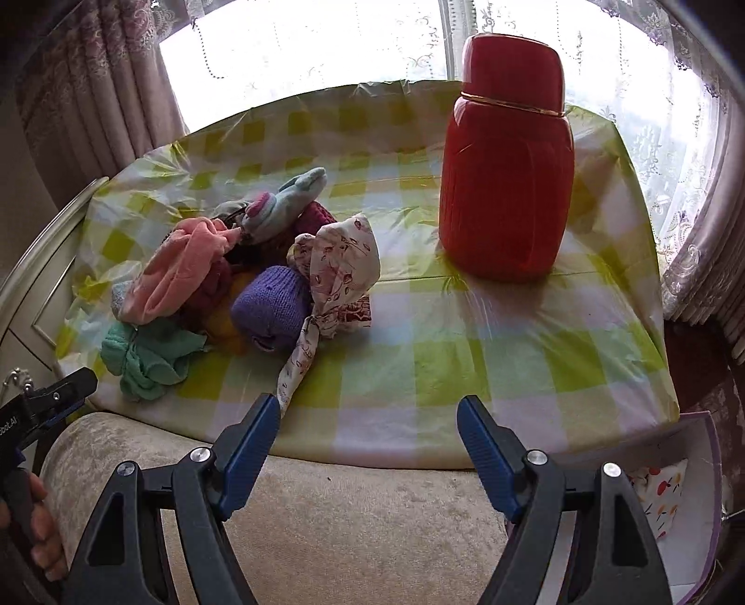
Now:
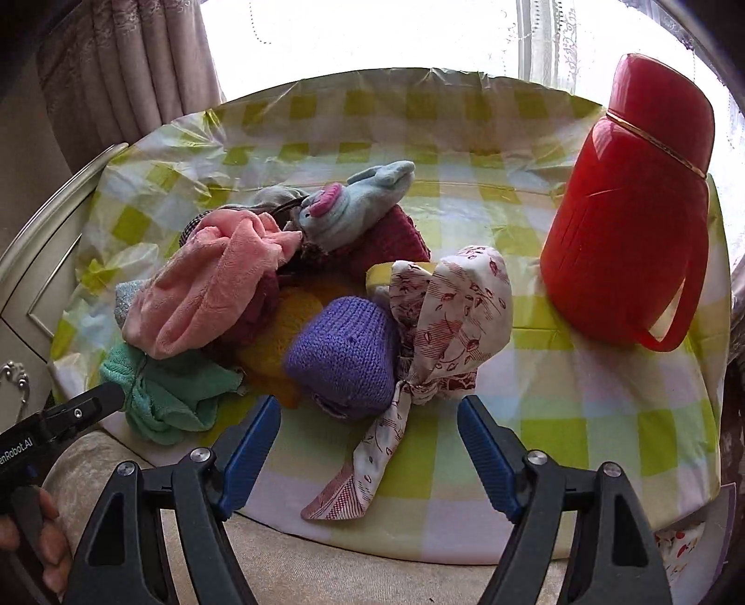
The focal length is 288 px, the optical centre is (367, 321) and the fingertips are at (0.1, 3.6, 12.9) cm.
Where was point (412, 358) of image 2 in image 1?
[315, 299]
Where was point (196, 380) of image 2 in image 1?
[173, 343]
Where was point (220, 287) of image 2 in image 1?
[185, 265]
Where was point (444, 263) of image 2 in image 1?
[323, 227]
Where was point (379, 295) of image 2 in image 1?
[292, 261]
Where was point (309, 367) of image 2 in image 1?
[241, 308]
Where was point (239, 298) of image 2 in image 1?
[198, 271]
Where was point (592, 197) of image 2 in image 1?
[457, 162]
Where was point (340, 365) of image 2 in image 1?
[260, 303]
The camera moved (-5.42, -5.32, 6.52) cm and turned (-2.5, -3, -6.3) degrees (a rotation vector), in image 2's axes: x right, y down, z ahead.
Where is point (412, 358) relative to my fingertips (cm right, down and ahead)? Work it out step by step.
Match in image 1: (315, 299)
Lens distortion: small
With the camera's turn undone = (315, 299) rotated by (2.5, 3, 6.3) degrees = (334, 282)
Disparity in x = 334 − 412 = -78 px
Pixels from centre = 334 − 367 = -33 px
Depth = (focal length × move right − pixels from centre × move ahead) ÷ disparity = (288 × (-5.42) − (-33) × 6.52) ÷ (-78) = (-1560.96 − (-215.16)) ÷ (-78) = -1345.8 ÷ (-78) = 17.3 cm
Right of the camera = (x − centre x) × depth ÷ focal length = (412 − 367) × 17.3 ÷ 288 = 2.7 cm
Down from the camera = (y − centre y) × depth ÷ focal length = (358 − 321) × 17.3 ÷ 288 = 2.2 cm
From the fingertips = (right, down, depth) − fingertips = (2.7, 2.2, 17.3) − (0.1, 3.6, 12.9) = (2.6, -1.4, 4.4) cm
Between the fingers? no
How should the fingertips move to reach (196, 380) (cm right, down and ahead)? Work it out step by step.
Match in image 1: (173, 343)
Lens distortion: too large to triangulate
Depth by eye ≈ 18.1 cm
Right of the camera ≈ -12.5 cm
Down from the camera ≈ 4.3 cm
From the fingertips = (right, down, depth) − fingertips = (-12.5, 4.3, 18.1) − (0.1, 3.6, 12.9) = (-12.6, 0.7, 5.2) cm
Between the fingers? no
